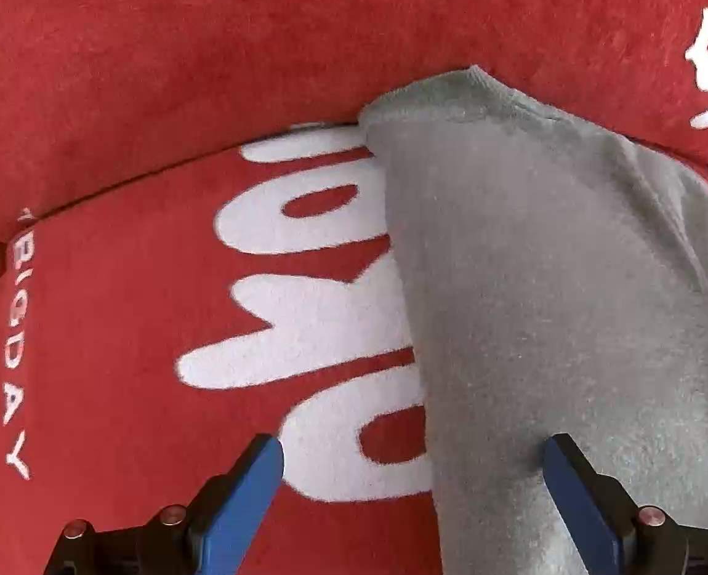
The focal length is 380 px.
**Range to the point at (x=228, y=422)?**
16.6 centimetres

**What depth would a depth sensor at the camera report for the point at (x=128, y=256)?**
21.6 centimetres

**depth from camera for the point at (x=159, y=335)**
19.0 centimetres

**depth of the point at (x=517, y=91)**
18.9 centimetres

